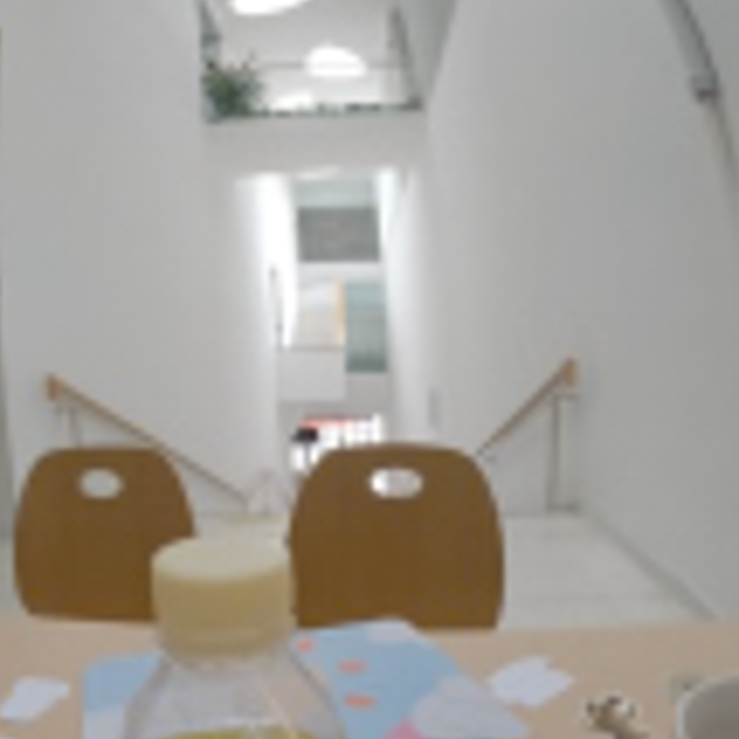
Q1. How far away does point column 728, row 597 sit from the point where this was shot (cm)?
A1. In this image, the depth of point column 728, row 597 is roughly 234.6 cm.

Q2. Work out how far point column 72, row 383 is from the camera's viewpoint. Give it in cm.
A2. The z-distance from the camera to point column 72, row 383 is 371.3 cm.

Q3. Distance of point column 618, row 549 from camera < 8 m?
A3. yep

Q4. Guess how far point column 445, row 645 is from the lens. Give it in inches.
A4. In this image, the depth of point column 445, row 645 is roughly 17.0 in.

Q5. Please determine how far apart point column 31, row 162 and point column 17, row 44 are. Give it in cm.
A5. Point column 17, row 44 lies at a distance from point column 31, row 162 of about 90.8 cm.

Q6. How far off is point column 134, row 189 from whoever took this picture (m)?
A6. From where the picture was taken, point column 134, row 189 is about 4.861 m away.

